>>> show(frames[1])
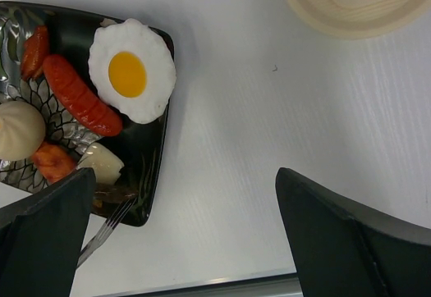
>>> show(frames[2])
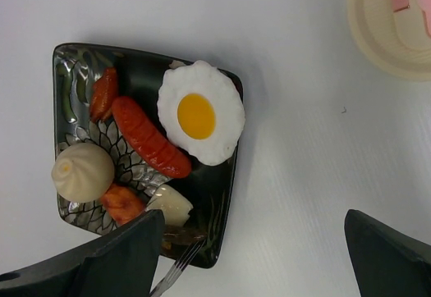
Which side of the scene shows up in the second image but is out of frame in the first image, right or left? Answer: Left.
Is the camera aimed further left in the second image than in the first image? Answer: Yes.
